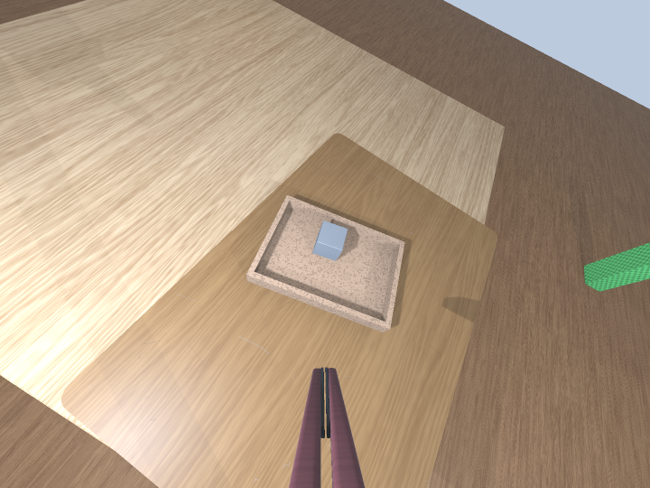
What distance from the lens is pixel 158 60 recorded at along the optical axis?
0.533 m

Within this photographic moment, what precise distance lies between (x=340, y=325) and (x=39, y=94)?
621 millimetres

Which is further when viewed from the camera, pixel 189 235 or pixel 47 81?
pixel 47 81

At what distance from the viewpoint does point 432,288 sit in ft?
1.408

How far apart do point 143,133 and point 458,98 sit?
2.569m

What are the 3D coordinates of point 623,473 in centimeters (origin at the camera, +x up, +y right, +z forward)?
(-97.8, 127.5, 110.5)

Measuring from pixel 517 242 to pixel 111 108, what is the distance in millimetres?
1958

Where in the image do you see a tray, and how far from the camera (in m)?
(326,277), 0.392 m

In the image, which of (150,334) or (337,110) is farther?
(337,110)

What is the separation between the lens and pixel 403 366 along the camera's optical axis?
36.0 centimetres

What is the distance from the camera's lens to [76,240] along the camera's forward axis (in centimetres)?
34.0

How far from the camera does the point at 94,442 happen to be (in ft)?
2.593

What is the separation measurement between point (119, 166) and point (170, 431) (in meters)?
0.378

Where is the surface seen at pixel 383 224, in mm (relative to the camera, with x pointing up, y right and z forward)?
(35, 105, 468)

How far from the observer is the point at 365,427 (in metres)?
0.317

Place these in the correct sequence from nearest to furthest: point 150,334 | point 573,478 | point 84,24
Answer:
point 150,334, point 84,24, point 573,478

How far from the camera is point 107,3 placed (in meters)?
0.581

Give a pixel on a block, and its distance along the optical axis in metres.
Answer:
[329, 240], 0.377 metres

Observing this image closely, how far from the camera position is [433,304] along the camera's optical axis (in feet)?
1.366
